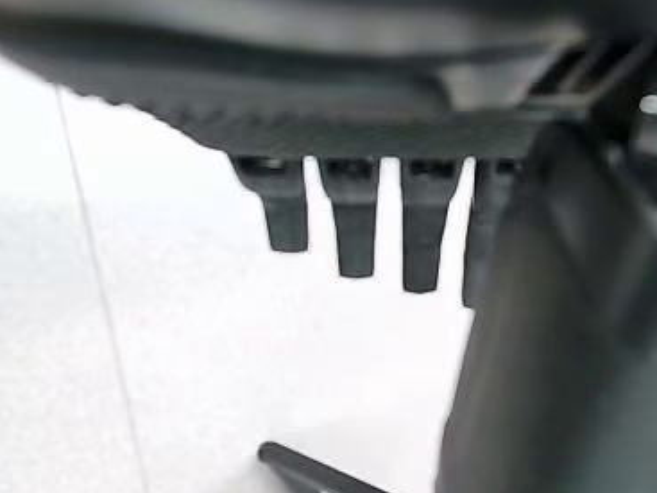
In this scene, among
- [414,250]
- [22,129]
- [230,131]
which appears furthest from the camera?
[22,129]

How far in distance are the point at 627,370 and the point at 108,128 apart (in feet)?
2.09

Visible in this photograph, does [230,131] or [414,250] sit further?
[414,250]

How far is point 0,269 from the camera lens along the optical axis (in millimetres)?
547

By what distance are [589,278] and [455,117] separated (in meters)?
0.03

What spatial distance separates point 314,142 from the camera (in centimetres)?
8.7

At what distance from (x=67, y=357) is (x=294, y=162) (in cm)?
56.0

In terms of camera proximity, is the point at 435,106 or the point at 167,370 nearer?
the point at 435,106

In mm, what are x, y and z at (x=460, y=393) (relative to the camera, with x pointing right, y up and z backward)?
(19, -21, -74)

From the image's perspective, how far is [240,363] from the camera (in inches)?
29.10

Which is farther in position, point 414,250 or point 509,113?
point 414,250

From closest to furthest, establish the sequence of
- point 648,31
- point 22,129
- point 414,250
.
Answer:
point 648,31, point 414,250, point 22,129

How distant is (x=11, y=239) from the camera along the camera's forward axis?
1.818ft

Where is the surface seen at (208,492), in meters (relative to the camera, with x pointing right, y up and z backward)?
(-0.162, -0.329, -0.703)

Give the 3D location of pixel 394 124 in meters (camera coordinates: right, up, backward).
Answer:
(0.009, 0.017, -0.078)

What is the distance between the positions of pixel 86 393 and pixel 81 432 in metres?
0.04

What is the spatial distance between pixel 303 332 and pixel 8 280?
0.39 meters

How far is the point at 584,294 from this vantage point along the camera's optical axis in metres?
0.05

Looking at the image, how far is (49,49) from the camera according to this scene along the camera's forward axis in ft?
0.20

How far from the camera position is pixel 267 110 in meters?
0.07

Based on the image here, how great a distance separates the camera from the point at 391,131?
0.264 feet

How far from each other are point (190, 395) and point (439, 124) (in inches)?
26.42

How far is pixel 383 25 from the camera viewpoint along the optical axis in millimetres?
55
